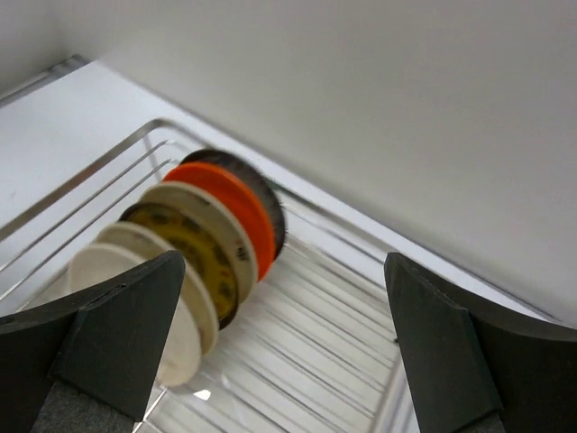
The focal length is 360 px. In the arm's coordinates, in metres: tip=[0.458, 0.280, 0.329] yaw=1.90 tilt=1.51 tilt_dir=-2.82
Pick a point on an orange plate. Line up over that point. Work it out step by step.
Orange plate: at (211, 178)
Going straight down, the gripper lands at: (247, 388)
Gap right in the picture ≈ -0.057 m
Gap up in the picture ≈ 0.159 m
Picture right, in the arm's axes = (cos(yaw), sin(yaw)) = (cos(1.90), sin(1.90)) = (-0.323, 0.946)
Picture up, in the arm's axes = (-sin(yaw), cos(yaw)) = (-0.946, -0.323)
Move = gap right × picture right + gap up × picture up = -0.057 × (-0.323, 0.946) + 0.159 × (-0.946, -0.323) = (-0.132, -0.105) m
Target = tip + move = (0.458, 0.280) + (-0.132, -0.105) = (0.326, 0.175) m
Distance to move = √((-0.132)² + (-0.105)²) = 0.169 m
Lined up already (within 0.02 m)? 0.169 ≥ 0.02, so no
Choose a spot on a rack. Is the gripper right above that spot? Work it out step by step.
Rack: at (305, 360)
Going straight down, the gripper lands at: (247, 388)
Gap right in the picture ≈ 0.063 m
Gap up in the picture ≈ 0.032 m
Picture right, in the arm's axes = (cos(yaw), sin(yaw)) = (cos(1.90), sin(1.90)) = (-0.323, 0.946)
Picture up, in the arm's axes = (-sin(yaw), cos(yaw)) = (-0.946, -0.323)
Move = gap right × picture right + gap up × picture up = 0.063 × (-0.323, 0.946) + 0.032 × (-0.946, -0.323) = (-0.051, 0.049) m
Target = tip + move = (0.458, 0.280) + (-0.051, 0.049) = (0.407, 0.329) m
Distance to move = √((-0.051)² + 0.049²) = 0.071 m
Lined up (within 0.02 m)? 0.071 ≥ 0.02, so no
